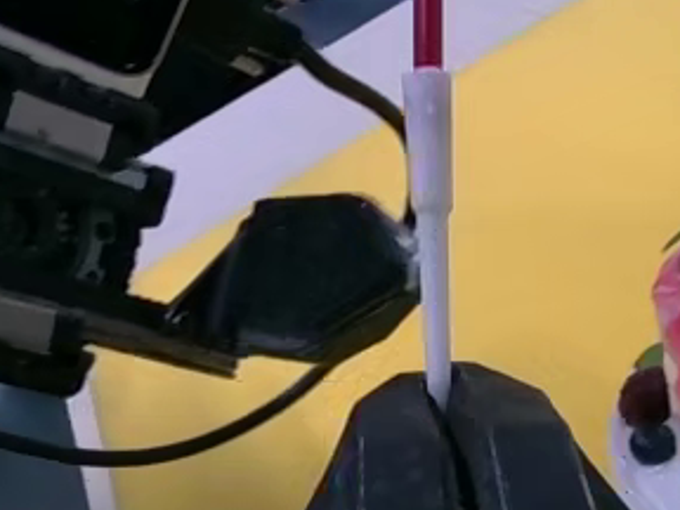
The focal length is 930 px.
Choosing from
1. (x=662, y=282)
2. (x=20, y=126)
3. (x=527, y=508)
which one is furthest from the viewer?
(x=662, y=282)

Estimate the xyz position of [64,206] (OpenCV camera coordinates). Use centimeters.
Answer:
(-5.2, -0.9, 17.5)

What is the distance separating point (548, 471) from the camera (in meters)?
0.072

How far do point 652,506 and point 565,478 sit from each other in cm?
20.0

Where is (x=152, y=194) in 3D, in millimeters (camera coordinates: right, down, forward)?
(-37, -12, 181)

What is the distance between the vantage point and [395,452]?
2.95 inches

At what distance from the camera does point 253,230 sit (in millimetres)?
174

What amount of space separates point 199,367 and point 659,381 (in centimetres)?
13.3

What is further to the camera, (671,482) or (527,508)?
(671,482)

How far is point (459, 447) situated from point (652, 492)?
197 millimetres

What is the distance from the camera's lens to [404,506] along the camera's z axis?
0.225 ft

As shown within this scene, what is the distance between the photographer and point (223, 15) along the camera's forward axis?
20.3cm

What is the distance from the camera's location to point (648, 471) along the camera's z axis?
0.841ft

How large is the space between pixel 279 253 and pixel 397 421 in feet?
0.294

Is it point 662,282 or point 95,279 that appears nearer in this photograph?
point 95,279

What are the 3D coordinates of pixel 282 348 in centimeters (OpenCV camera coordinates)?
(-1.0, 1.6, 16.0)

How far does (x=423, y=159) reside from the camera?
0.302ft

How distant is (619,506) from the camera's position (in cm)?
7.2

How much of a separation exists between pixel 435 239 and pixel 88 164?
100 millimetres

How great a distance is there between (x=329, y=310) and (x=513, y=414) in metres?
0.075

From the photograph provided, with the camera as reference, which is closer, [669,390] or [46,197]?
[46,197]

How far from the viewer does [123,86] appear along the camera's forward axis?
0.195 m

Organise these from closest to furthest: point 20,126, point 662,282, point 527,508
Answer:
point 527,508, point 20,126, point 662,282
